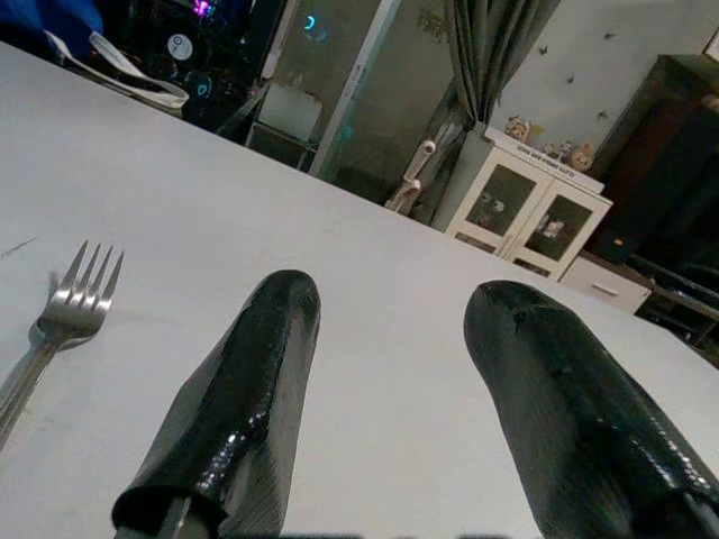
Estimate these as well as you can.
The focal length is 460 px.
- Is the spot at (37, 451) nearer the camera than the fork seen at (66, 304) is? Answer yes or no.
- yes
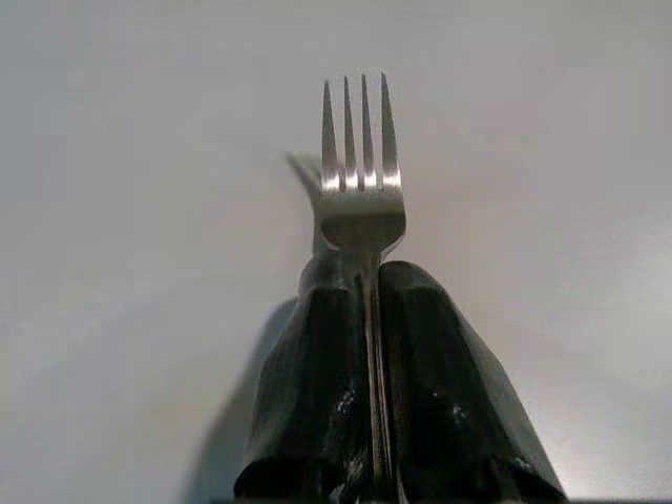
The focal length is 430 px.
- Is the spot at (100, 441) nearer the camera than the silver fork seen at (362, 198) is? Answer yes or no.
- yes
